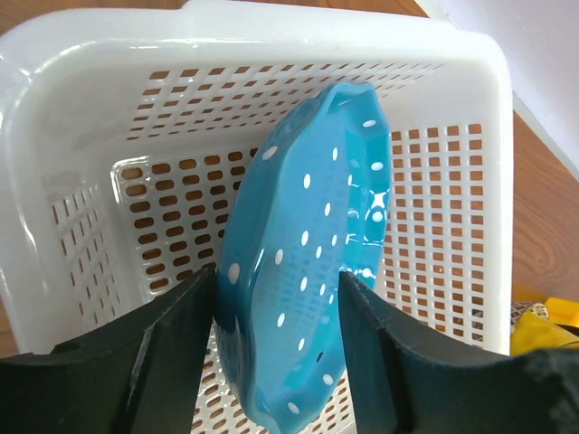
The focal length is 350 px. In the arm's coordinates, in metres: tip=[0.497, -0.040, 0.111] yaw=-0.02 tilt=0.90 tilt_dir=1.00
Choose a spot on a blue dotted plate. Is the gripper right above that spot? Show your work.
Blue dotted plate: at (308, 219)
Where the gripper would land: (275, 278)
Gap right in the picture ≈ 0.017 m
Gap up in the picture ≈ 0.023 m
Picture right, in the arm's axes = (cos(yaw), sin(yaw)) = (cos(-0.02), sin(-0.02)) = (1.000, -0.020)
Picture up, in the arm's axes = (-sin(yaw), cos(yaw)) = (0.020, 1.000)
Move = gap right × picture right + gap up × picture up = 0.017 × (1.000, -0.020) + 0.023 × (0.020, 1.000) = (0.017, 0.023) m
New position = tip + move = (0.497, -0.040) + (0.017, 0.023) = (0.514, -0.017) m
Distance to move = √(0.017² + 0.023²) = 0.029 m
Lined up (within 0.02 m)? 0.029 ≥ 0.02, so no
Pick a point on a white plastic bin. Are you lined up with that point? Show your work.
White plastic bin: at (137, 113)
Where the gripper would land: (275, 278)
Gap right in the picture ≈ -0.045 m
Gap up in the picture ≈ 0.067 m
Picture right, in the arm's axes = (cos(yaw), sin(yaw)) = (cos(-0.02), sin(-0.02)) = (1.000, -0.020)
Picture up, in the arm's axes = (-sin(yaw), cos(yaw)) = (0.020, 1.000)
Move = gap right × picture right + gap up × picture up = -0.045 × (1.000, -0.020) + 0.067 × (0.020, 1.000) = (-0.044, 0.068) m
New position = tip + move = (0.497, -0.040) + (-0.044, 0.068) = (0.453, 0.028) m
Distance to move = √((-0.044)² + 0.068²) = 0.081 m
Lined up (within 0.02 m)? 0.081 ≥ 0.02, so no
